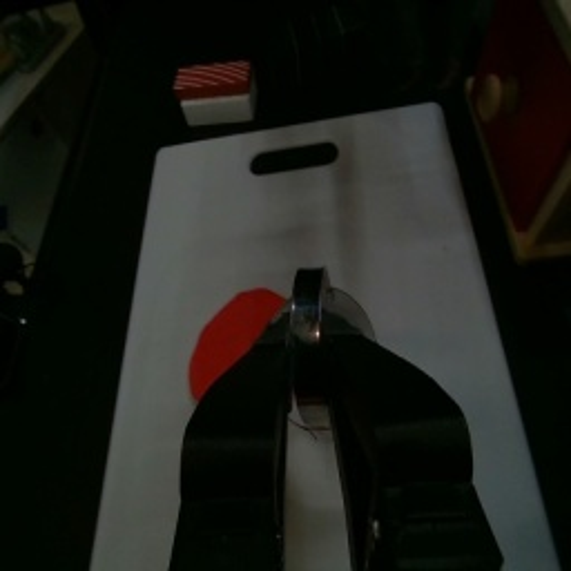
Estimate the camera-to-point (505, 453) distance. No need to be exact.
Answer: 203 mm
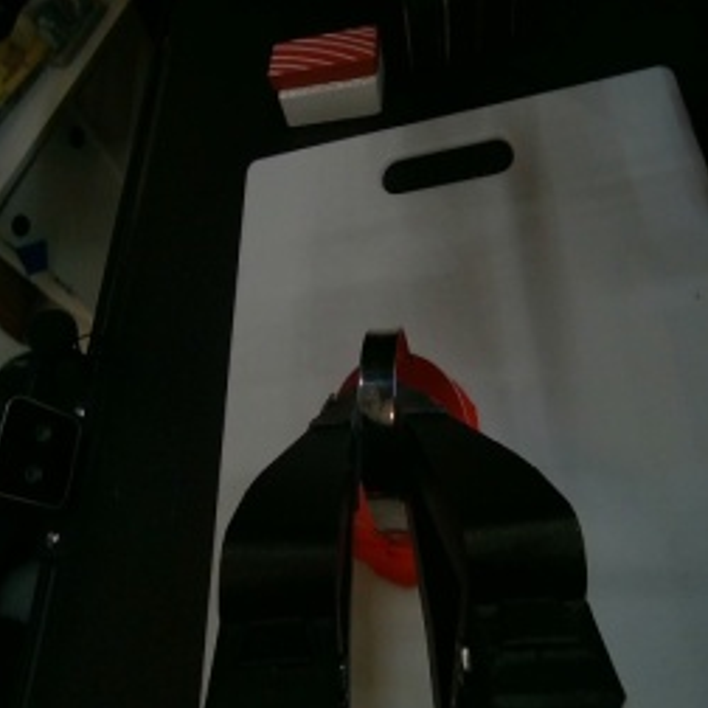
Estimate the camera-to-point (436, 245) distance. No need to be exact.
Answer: 260 mm
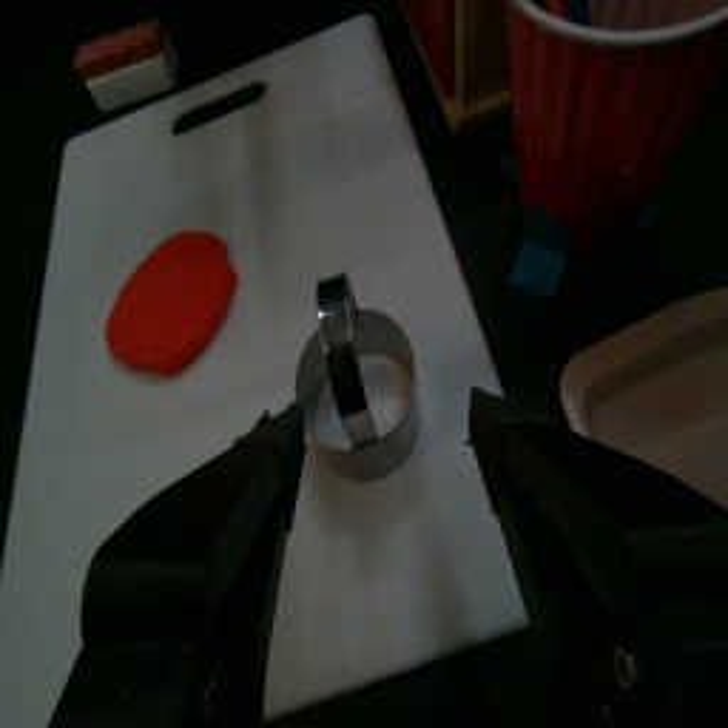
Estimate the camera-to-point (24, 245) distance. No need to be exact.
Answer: 341 mm
